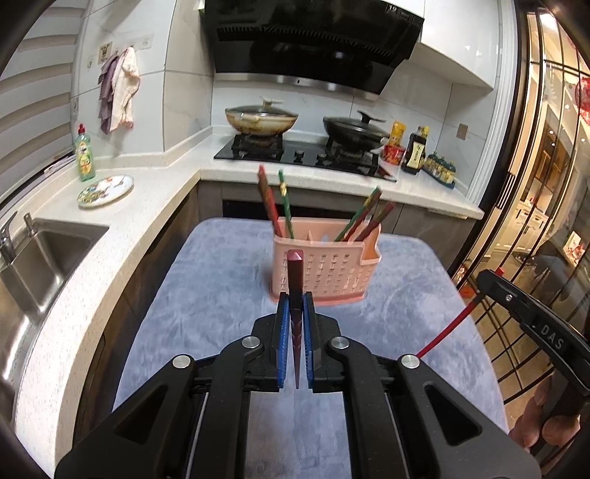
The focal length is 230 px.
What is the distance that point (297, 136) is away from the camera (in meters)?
1.191

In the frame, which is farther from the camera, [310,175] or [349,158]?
[349,158]

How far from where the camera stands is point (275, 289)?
0.393 meters

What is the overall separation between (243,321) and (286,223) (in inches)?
7.16

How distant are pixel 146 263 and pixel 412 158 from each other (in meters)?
1.208

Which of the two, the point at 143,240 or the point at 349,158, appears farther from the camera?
the point at 349,158

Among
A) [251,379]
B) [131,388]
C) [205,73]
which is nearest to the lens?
[251,379]

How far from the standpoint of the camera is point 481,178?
85.7 centimetres

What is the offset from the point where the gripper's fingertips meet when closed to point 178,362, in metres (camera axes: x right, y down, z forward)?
(-0.041, 0.009, -0.067)

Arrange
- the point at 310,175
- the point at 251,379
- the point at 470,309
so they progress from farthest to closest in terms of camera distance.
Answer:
the point at 310,175
the point at 470,309
the point at 251,379

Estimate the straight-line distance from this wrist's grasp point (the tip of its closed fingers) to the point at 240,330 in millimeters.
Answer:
262

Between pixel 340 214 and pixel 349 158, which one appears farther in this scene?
pixel 349 158

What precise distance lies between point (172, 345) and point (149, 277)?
0.769 ft

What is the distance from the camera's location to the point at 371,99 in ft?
3.406

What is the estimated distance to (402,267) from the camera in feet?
1.718

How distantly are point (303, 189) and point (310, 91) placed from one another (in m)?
0.691

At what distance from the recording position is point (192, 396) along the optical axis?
5.8cm

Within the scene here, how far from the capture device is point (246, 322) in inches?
14.23

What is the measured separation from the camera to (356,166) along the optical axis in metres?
0.938

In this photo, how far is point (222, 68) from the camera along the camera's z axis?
0.878 metres

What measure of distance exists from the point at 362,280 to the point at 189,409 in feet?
1.244

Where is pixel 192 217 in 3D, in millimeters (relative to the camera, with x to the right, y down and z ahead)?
(-363, -77, 739)

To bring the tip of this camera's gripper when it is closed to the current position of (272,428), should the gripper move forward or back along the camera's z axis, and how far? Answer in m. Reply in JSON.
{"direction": "forward", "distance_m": 0.092}

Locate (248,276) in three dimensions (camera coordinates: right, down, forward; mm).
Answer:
(-95, 76, 449)

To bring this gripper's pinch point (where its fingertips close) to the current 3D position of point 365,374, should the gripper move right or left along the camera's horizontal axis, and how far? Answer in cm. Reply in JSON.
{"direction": "right", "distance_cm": 2.3}

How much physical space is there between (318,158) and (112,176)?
782 mm

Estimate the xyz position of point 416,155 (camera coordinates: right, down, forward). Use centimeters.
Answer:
(62.5, -43.3, 100.4)
